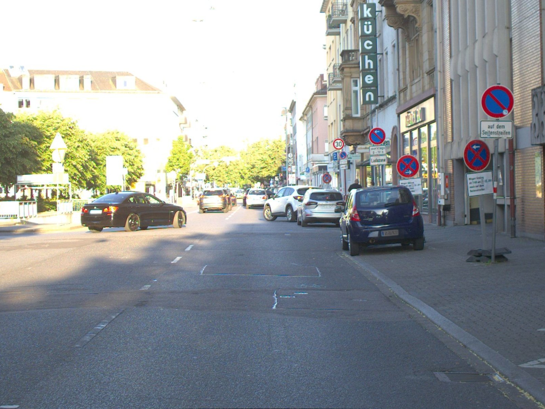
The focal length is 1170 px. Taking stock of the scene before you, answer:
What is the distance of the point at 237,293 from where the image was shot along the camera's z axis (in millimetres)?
17082

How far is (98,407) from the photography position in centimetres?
812

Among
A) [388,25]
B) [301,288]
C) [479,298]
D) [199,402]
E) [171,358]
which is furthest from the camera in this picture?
[388,25]

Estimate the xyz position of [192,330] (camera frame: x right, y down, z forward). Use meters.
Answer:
(-0.87, 1.35, 12.68)

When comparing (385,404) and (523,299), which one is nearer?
(385,404)

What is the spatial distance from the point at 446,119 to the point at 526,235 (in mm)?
11740

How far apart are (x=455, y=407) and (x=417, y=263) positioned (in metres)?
14.4

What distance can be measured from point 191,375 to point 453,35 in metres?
30.2

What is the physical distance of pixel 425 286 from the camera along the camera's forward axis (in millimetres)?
18125

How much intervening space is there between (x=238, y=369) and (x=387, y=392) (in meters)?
1.50

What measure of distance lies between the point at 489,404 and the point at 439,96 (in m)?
32.3

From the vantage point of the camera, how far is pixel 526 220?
27850 mm

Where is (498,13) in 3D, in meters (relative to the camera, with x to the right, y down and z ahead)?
(5.85, -4.93, 30.28)

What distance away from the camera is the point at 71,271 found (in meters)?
21.9

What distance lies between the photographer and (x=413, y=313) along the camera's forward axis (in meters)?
15.0

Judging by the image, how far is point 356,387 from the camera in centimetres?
927

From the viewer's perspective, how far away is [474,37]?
34.2 m

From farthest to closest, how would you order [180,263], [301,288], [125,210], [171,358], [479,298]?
[125,210], [180,263], [301,288], [479,298], [171,358]

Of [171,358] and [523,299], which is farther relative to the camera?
[523,299]

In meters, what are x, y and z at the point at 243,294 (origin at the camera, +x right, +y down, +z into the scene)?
(-0.41, 1.30, 16.88)

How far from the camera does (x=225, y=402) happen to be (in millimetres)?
8487

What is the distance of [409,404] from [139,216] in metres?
34.2

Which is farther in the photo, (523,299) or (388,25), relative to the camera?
(388,25)
